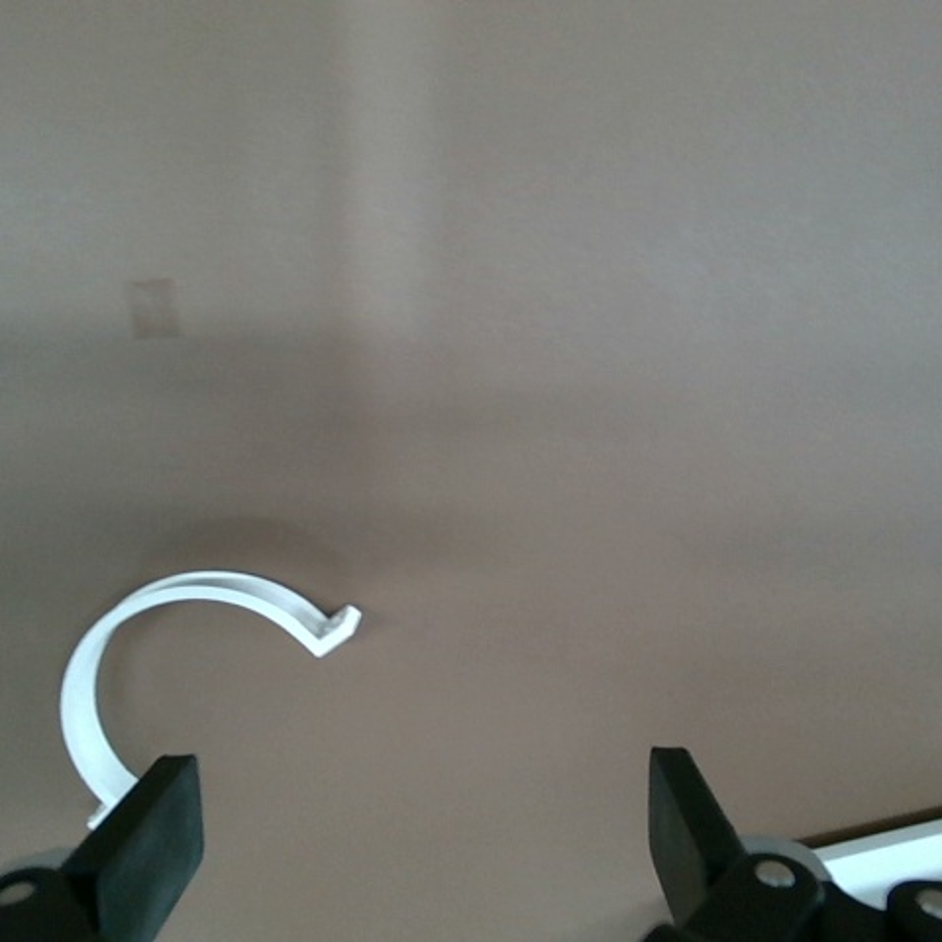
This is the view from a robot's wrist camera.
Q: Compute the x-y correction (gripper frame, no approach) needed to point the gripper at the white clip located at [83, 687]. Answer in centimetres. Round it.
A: Move the gripper 21 centimetres to the left and 8 centimetres down.
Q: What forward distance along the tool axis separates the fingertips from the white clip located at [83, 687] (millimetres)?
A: I'd say 252 millimetres.
